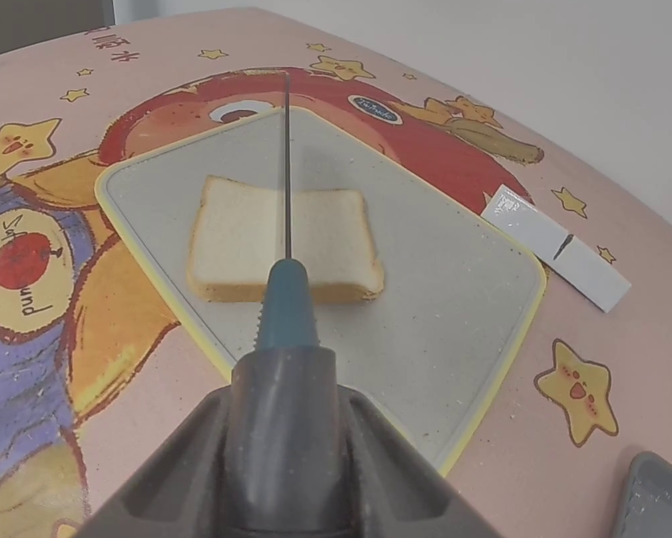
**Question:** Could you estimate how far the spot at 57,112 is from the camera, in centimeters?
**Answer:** About 23.1 centimeters from the camera.

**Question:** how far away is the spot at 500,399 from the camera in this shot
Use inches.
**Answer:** Roughly 6.5 inches.

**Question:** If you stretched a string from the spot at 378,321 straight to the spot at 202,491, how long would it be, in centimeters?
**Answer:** roughly 12.9 centimeters

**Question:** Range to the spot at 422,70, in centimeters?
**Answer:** Its depth is about 44.1 centimeters.

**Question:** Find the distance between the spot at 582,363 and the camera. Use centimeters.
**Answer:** I'd estimate 18.9 centimeters.

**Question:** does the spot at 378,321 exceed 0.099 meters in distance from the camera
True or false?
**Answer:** true

